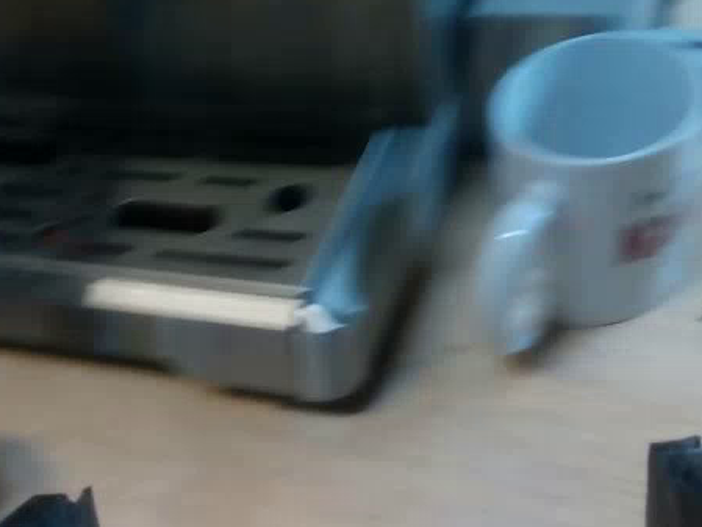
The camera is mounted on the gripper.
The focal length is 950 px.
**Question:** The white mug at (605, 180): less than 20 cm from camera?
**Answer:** No

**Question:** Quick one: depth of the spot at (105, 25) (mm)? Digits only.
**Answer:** 480

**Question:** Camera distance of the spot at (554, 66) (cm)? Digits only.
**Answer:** 41.1

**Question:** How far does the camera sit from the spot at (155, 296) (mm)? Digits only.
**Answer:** 410

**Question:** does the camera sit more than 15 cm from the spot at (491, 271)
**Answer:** Yes

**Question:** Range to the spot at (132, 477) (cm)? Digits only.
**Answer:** 41.2

